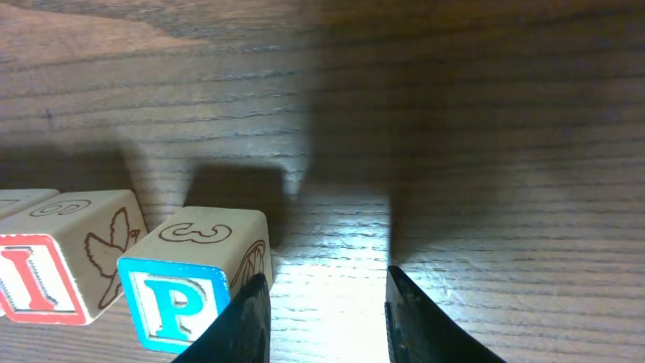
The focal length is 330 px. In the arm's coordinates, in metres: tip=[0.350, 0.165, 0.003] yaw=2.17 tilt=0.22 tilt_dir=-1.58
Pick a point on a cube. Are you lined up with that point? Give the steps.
Cube: at (186, 268)
Where the gripper would land: (326, 274)
Error right in the picture ~ -0.029 m
Error up in the picture ~ 0.016 m
Picture right, in the arm's axes = (cos(yaw), sin(yaw)) = (cos(2.17), sin(2.17)) = (-0.564, 0.826)
Picture up, in the arm's axes = (-sin(yaw), cos(yaw)) = (-0.826, -0.564)
Move = error right * picture right + error up * picture up = -0.029 * (-0.564, 0.826) + 0.016 * (-0.826, -0.564) = (0.003, -0.033) m
New position = tip + move = (0.350, 0.165) + (0.003, -0.033) = (0.353, 0.132) m
Length of the move = sqrt(0.003**2 + (-0.033)**2) = 0.033 m
Lined up (within 0.02 m)? 0.033 >= 0.02, so no
